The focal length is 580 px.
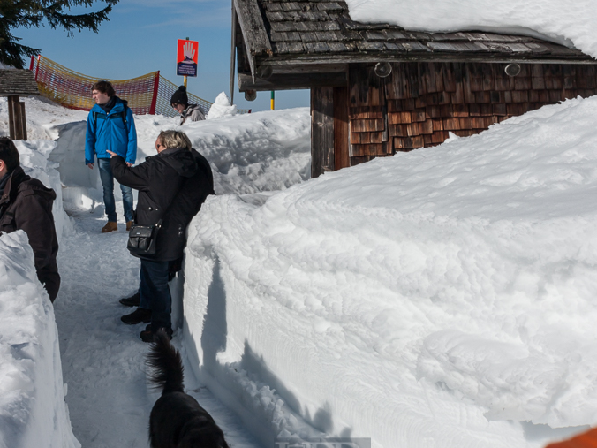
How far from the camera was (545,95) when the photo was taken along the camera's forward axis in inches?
284

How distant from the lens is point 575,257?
1.95 m

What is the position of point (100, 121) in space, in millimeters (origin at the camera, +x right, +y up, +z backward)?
(-2405, 1242, -7190)

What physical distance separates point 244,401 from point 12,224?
1904 millimetres

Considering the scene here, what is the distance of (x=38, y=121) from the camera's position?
14.6 meters

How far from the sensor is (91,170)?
11471mm

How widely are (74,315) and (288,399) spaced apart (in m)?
2.89

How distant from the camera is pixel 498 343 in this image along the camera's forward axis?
6.88ft

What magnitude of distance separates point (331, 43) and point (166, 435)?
14.9 feet

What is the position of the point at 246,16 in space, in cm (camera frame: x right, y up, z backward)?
(-57, 232, -658)

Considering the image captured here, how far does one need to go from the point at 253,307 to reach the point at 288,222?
27.0 inches

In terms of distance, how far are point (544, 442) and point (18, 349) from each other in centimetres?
191

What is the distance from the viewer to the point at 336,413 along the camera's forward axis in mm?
2988

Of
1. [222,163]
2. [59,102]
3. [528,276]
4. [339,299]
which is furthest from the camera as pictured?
[59,102]

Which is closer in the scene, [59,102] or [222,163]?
[222,163]

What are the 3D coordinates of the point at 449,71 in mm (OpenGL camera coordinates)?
(1800, 1824, -6905)

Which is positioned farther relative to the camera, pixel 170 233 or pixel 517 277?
pixel 170 233

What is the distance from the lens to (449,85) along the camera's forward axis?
6.92 metres

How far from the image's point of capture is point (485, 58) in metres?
6.54

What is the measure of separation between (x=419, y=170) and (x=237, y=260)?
142 cm

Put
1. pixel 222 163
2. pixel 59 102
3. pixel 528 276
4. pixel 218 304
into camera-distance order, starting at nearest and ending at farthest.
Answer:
pixel 528 276 < pixel 218 304 < pixel 222 163 < pixel 59 102

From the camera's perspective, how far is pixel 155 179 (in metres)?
4.67

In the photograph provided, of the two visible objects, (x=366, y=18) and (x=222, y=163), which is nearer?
(x=366, y=18)
